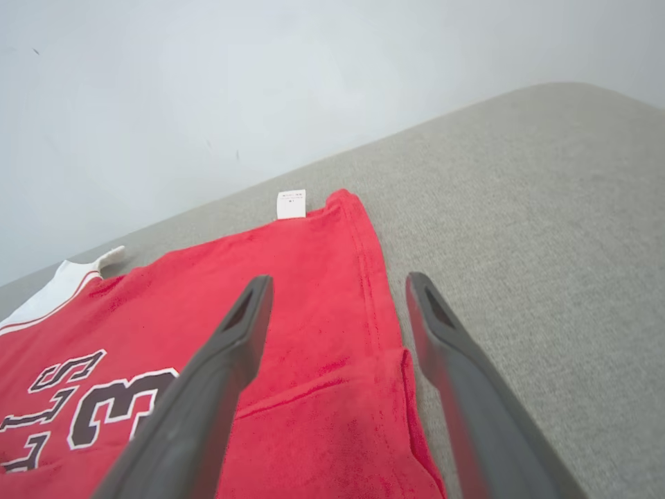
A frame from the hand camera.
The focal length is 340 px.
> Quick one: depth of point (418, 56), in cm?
It's roughly 52.2 centimeters from the lens.
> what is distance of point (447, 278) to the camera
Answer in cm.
The camera is 20.8 centimeters from point (447, 278).
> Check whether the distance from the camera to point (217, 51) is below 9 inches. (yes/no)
no
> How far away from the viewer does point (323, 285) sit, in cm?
Depth: 23.5 centimeters.
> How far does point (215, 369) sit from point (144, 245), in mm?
I'd say 391 millimeters.
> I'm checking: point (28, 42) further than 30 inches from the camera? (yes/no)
no
